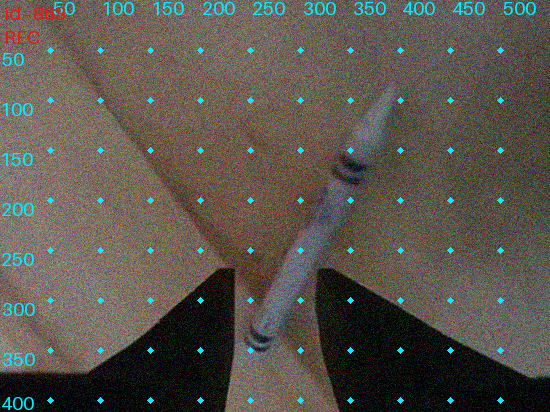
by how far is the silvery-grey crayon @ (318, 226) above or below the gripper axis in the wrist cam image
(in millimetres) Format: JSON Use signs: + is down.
{"down_mm": -10}

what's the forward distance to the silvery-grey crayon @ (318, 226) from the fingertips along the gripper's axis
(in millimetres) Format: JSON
{"result_mm": 19}

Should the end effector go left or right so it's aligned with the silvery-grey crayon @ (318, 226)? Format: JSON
{"result": "right"}

